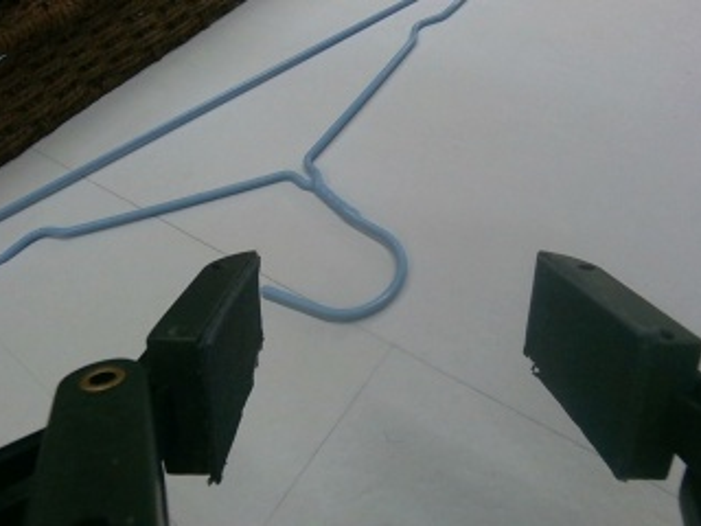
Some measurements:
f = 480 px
<question>How far from the camera would you say the spot at pixel 493,345 is (meters)?</question>
<answer>0.175</answer>
<question>Tell me how far it is between the spot at pixel 171,349 and the spot at pixel 380,156. (in meters)</question>
<answer>0.199</answer>
<question>Compute the depth of the spot at pixel 546,283 in camera coordinates. (in meters)</question>
<answer>0.092</answer>
<question>what depth is the spot at pixel 548,476 at
(in meters)</question>
<answer>0.145</answer>
<question>Quick one: depth of the spot at pixel 380,156 (meters)?</question>
<answer>0.251</answer>
<question>Camera distance of the spot at pixel 518,470 (meters)?</question>
<answer>0.148</answer>
<question>Say the depth of the spot at pixel 454,246. (in meters)</question>
<answer>0.206</answer>
